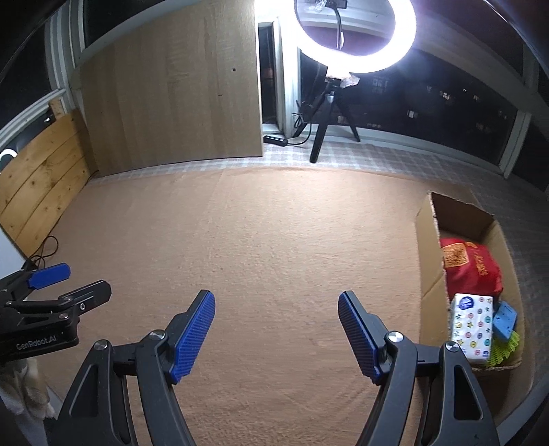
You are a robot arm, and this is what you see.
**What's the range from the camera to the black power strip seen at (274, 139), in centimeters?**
Somewhere near 48.0 cm.

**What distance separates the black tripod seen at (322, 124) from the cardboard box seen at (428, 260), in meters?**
~0.330 m

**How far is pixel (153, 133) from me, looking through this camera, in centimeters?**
I'd say 41.6 cm.

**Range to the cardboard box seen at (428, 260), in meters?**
About 0.219 m.

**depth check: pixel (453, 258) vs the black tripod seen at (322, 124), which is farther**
The black tripod seen at (322, 124), it's more distant.

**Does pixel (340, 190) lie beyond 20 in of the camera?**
no

